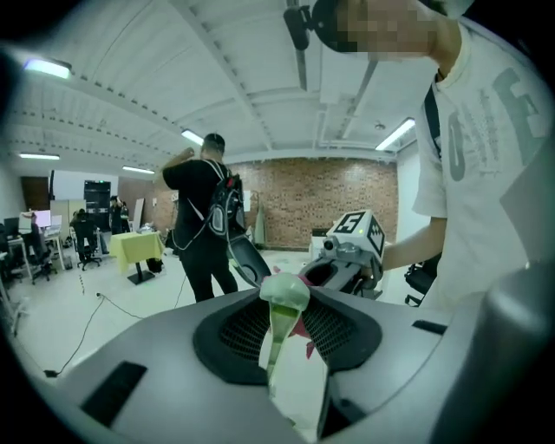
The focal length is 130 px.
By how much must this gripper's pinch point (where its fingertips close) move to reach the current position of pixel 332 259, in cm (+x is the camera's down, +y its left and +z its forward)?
(1.3, -7.8, 10.5)

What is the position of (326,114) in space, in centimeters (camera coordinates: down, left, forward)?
(-172.8, -69.6, 170.2)

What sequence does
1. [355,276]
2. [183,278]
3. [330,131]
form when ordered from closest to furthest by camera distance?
[355,276], [183,278], [330,131]

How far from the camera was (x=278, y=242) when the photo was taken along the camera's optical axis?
11.514 ft

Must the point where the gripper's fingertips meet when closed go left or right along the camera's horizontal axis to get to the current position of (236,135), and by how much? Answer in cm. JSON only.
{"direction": "left", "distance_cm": 116.5}

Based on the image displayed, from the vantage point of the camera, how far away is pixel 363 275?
17.5 centimetres

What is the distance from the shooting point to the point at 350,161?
3.04 metres

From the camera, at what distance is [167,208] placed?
4.07m

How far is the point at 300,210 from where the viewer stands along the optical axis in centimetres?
335.1

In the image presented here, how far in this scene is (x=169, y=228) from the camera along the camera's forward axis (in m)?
4.10

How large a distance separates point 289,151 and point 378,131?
2.24 meters

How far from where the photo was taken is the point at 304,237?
3.39 m

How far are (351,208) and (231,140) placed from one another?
359.5cm

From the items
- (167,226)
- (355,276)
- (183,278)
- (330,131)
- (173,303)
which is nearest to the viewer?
(355,276)

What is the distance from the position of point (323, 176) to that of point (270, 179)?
1.39m

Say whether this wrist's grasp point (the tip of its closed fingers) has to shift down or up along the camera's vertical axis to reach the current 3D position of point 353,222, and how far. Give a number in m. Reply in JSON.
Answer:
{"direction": "up", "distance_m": 0.052}

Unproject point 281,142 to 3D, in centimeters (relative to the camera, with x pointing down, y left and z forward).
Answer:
(-215.0, 5.1, 322.2)

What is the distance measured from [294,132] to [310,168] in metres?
0.99

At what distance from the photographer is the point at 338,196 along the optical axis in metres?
3.16

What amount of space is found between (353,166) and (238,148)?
3250 mm

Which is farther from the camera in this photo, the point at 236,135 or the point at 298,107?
the point at 236,135

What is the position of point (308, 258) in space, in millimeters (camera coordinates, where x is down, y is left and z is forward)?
(852, -574, 2905)

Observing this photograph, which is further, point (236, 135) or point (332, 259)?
point (236, 135)

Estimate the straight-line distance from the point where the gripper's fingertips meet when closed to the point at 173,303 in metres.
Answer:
1.95

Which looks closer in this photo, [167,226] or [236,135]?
[236,135]

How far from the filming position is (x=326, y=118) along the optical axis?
181.3 centimetres

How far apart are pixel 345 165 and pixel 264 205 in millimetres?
2425
